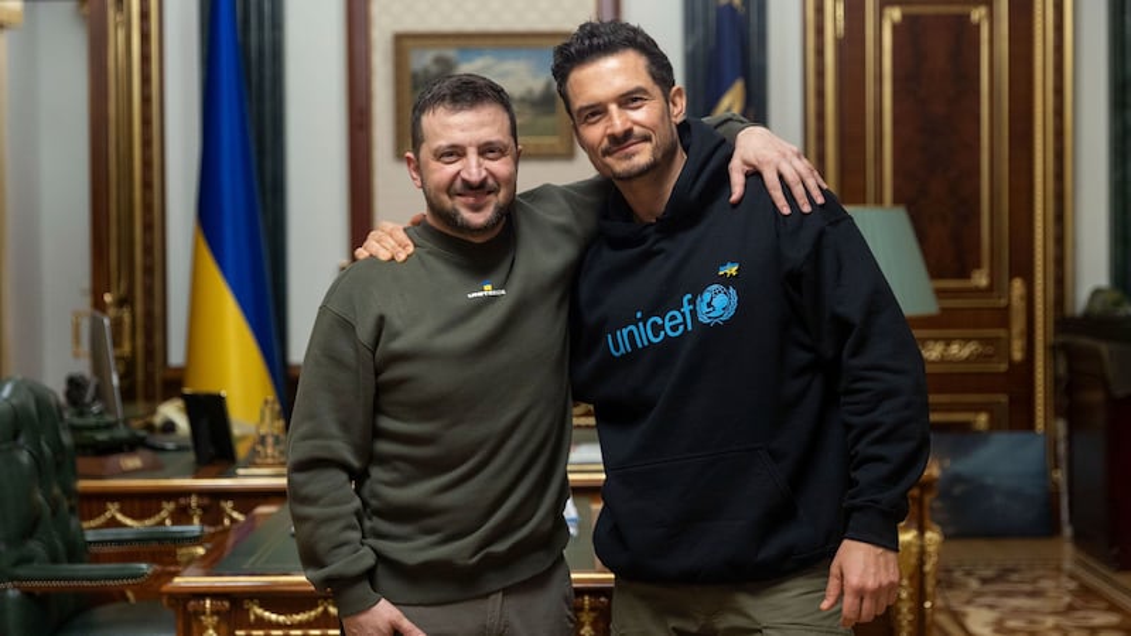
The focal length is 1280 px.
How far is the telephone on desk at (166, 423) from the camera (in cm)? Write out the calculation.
Opposite edges: (171, 398), (171, 451)
Real span ≈ 17.2 cm
Span in the image = 451 − 398 = 53 px
Distance = focal length × real span / span in the image = 1280 × 17.2 / 53 = 415.4 cm
